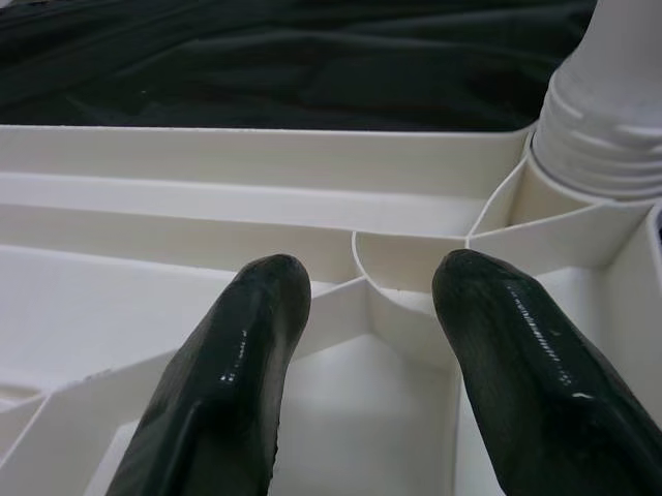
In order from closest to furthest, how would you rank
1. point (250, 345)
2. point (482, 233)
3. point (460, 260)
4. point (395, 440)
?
point (250, 345), point (460, 260), point (395, 440), point (482, 233)

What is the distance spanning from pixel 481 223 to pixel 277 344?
0.348 feet

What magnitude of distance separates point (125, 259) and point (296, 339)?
0.472 feet

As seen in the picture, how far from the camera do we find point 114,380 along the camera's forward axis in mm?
134

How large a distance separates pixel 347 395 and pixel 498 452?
0.227ft

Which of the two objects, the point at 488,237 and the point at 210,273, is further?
the point at 210,273

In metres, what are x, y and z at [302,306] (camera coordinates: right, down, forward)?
(-0.008, 0.016, 0.103)

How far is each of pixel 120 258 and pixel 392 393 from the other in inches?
6.07

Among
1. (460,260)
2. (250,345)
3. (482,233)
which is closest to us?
(250,345)

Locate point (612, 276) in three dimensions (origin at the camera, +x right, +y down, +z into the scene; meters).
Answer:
(0.093, 0.011, 0.140)

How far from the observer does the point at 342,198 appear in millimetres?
215

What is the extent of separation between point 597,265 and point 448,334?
3.53 inches

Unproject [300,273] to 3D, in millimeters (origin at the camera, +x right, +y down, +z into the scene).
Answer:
(-8, 7, 101)

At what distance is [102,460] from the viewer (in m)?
0.135

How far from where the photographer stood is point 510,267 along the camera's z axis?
81mm

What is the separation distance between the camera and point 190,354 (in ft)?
0.207

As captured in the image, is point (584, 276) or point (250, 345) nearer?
point (250, 345)

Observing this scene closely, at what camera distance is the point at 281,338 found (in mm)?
77

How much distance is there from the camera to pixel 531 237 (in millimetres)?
146

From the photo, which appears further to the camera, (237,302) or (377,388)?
(377,388)

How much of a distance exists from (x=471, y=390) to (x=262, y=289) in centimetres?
4.4

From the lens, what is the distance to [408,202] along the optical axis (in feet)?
0.661

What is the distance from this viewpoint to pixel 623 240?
13.1 cm
